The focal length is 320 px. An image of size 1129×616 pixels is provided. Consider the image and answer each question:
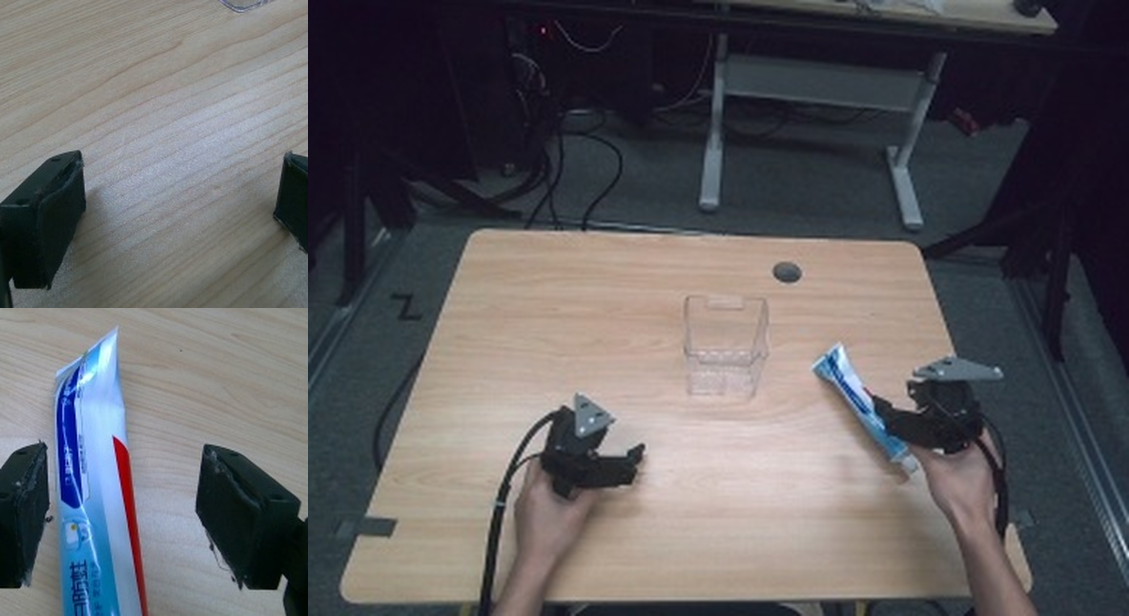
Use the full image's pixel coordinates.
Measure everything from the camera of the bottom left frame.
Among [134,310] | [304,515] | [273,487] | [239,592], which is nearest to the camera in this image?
[273,487]

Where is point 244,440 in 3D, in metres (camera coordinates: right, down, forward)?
(0.060, -0.014, 0.228)

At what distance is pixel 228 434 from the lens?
0.23 m

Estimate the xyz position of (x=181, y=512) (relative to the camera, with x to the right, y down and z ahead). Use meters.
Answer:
(0.015, 0.030, 0.193)

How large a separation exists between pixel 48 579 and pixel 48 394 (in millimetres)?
122

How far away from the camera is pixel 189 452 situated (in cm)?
21.4

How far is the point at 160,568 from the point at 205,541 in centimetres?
3.1

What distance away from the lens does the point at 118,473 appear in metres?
0.17

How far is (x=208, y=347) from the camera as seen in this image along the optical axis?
0.27 metres

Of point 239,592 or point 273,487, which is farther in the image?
point 239,592

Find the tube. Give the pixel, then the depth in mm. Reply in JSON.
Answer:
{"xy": [99, 494], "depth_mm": 150}

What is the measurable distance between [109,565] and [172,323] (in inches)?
8.44

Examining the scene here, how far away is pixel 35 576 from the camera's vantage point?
0.16m

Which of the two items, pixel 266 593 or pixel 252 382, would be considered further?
pixel 252 382

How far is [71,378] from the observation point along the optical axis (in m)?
0.18

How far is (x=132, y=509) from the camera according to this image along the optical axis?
16.3cm

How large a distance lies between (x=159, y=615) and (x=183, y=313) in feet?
0.79

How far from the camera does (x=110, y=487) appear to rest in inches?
6.17
